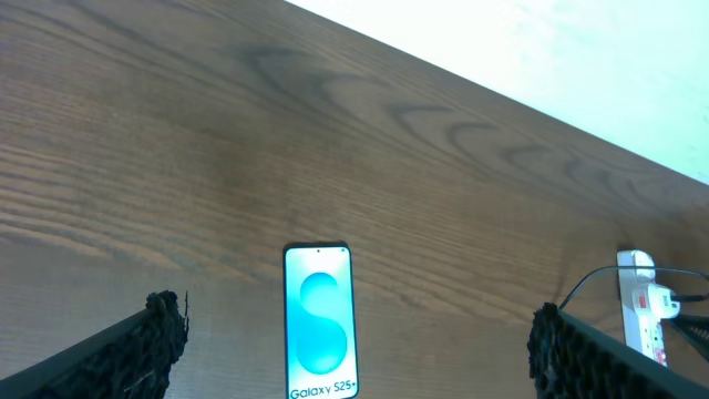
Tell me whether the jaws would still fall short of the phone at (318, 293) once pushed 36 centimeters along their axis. No
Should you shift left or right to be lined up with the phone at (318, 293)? Left
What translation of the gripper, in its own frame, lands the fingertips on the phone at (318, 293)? Left 4.1 centimeters, then down 18.3 centimeters, then forward 22.7 centimeters
